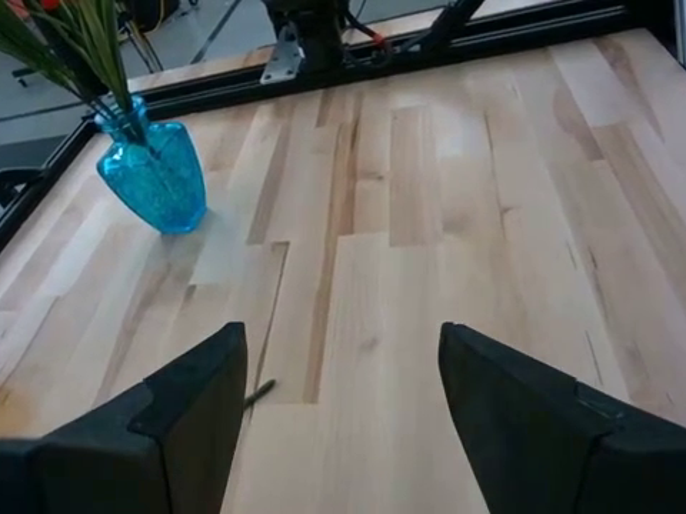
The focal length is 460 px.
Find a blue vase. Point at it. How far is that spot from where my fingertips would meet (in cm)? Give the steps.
Where the fingertips would meet: at (345, 341), depth ≈ 11.0 cm
Blue vase: at (150, 172), depth ≈ 41.6 cm
Forward = object depth - fingertip depth = 41.6 - 11.0 = 30.6 cm
Right of the fingertips ≈ -14.7 cm
Down from the fingertips ≈ -9.9 cm
Total distance = sqrt(forward^2 + right^2 + down^2) = sqrt(30.6^2 + (-14.7)^2 + (-9.9)^2) = 35.4 cm
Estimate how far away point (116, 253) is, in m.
0.473
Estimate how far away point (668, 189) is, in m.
0.340
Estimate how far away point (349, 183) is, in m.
0.449
